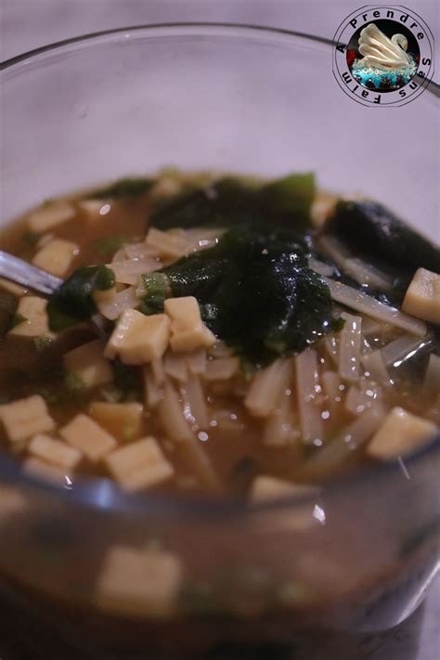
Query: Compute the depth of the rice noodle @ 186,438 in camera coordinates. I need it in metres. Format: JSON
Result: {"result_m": 0.243}
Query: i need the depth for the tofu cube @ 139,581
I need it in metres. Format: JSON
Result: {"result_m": 0.207}
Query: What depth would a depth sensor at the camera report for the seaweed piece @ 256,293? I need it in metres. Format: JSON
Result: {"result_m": 0.261}
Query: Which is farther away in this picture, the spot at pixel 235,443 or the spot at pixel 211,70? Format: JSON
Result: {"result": "spot at pixel 211,70"}
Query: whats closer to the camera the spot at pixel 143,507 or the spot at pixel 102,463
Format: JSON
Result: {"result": "spot at pixel 143,507"}
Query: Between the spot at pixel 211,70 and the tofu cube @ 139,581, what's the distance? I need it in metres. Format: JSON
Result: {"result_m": 0.173}
